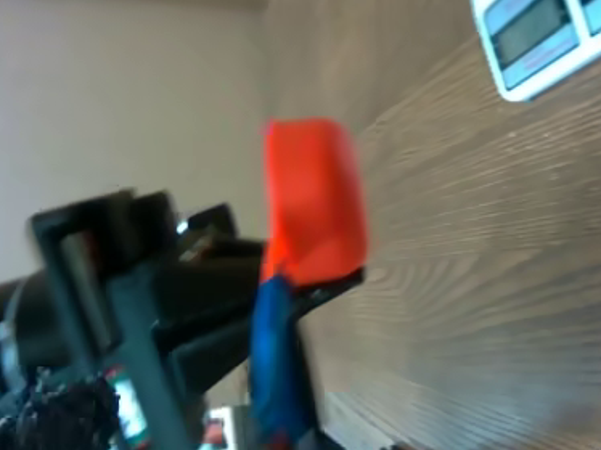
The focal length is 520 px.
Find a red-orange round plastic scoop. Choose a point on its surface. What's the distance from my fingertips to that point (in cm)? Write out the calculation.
Where the fingertips would meet: at (370, 407), depth ~ 9.5 cm
Red-orange round plastic scoop: at (317, 211), depth ~ 17.2 cm
Ahead = object depth - fingertip depth = 17.2 - 9.5 = 7.7 cm
Right of the fingertips ~ -1.8 cm
Down from the fingertips ~ -3.6 cm
Straight-line distance = sqrt(ahead**2 + right**2 + down**2) = sqrt(7.7**2 + (-1.8)**2 + (-3.6)**2) = 8.7 cm
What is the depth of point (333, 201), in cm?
17.4
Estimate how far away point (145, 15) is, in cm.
91.8
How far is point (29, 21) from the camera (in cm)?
83.9
